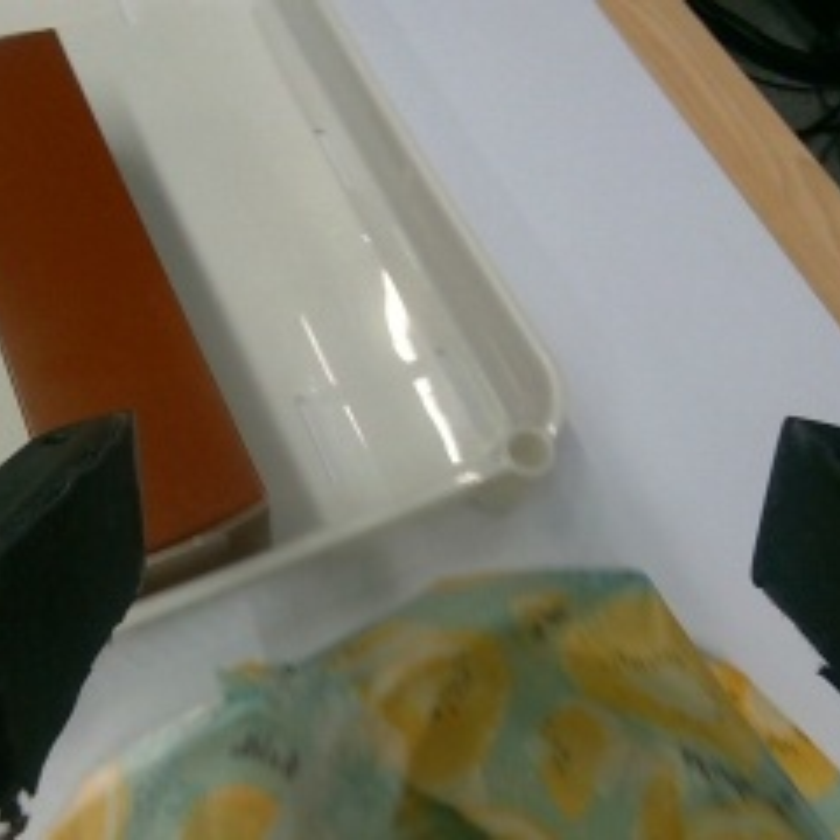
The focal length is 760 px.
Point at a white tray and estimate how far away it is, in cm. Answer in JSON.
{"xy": [376, 358], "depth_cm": 27.5}
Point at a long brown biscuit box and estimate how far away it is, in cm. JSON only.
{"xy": [99, 344], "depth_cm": 20.3}
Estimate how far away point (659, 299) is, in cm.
30.8
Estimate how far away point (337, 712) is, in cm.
14.5
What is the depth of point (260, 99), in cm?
32.3
